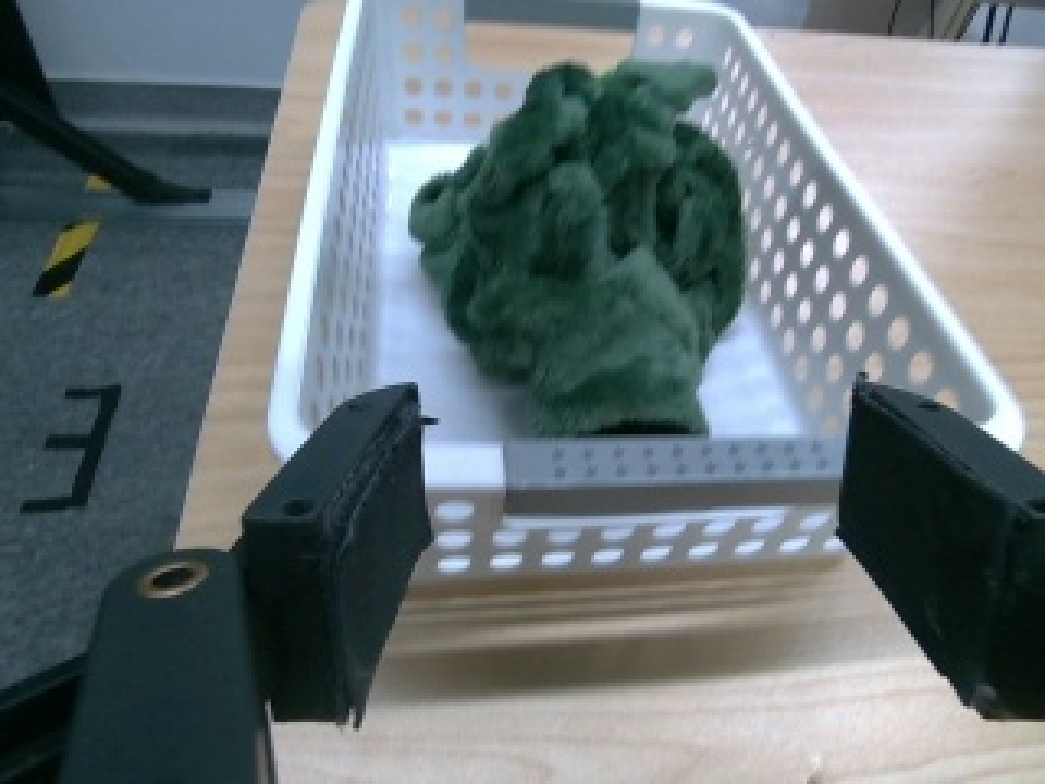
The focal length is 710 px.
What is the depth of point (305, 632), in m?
0.070
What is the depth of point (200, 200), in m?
1.231
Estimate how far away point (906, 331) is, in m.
0.203
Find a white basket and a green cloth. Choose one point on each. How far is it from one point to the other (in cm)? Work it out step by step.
White basket: pixel (638, 475), depth ≈ 14.5 cm
Green cloth: pixel (589, 246), depth ≈ 19.9 cm
Offset in the image plane ≈ 5.8 cm
Depth offset = 19.9 - 14.5 = 5.4 cm
Distance = sqrt(offset in the image plane^2 + depth offset^2) = sqrt(5.8^2 + 5.4^2) = 7.9 cm
